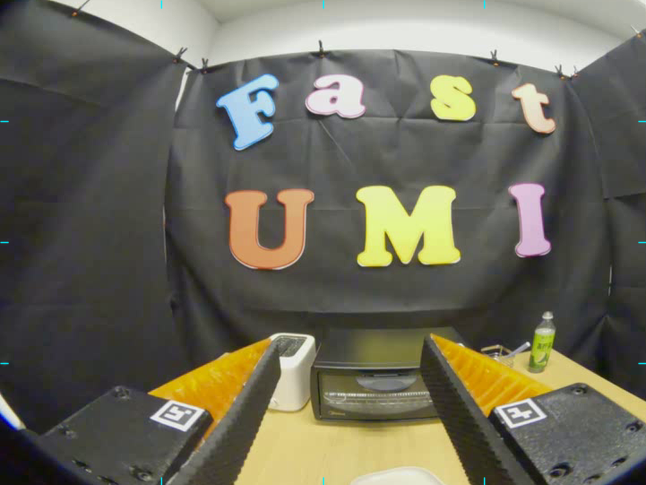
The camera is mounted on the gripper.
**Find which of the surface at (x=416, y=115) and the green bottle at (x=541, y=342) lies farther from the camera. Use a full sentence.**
Given the surface at (x=416, y=115) and the green bottle at (x=541, y=342), the farther one from the lens is the surface at (x=416, y=115).

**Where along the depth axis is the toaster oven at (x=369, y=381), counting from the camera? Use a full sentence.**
The range from the camera to the toaster oven at (x=369, y=381) is 0.473 metres.

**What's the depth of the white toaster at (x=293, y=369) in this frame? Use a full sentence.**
Measured from the camera, the white toaster at (x=293, y=369) is 0.539 metres away.

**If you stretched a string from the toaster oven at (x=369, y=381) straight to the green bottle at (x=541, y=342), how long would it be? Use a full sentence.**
The green bottle at (x=541, y=342) lies at a distance from the toaster oven at (x=369, y=381) of about 0.504 metres.

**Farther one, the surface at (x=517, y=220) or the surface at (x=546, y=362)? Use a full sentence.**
Comparing the surface at (x=517, y=220) with the surface at (x=546, y=362), the object at greater depth is the surface at (x=517, y=220).

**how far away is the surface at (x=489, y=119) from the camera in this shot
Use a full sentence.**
In this image, the depth of the surface at (x=489, y=119) is roughly 0.906 metres.

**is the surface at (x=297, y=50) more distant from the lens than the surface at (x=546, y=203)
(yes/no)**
yes

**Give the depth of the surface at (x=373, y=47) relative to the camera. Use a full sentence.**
The depth of the surface at (x=373, y=47) is 1.014 metres.

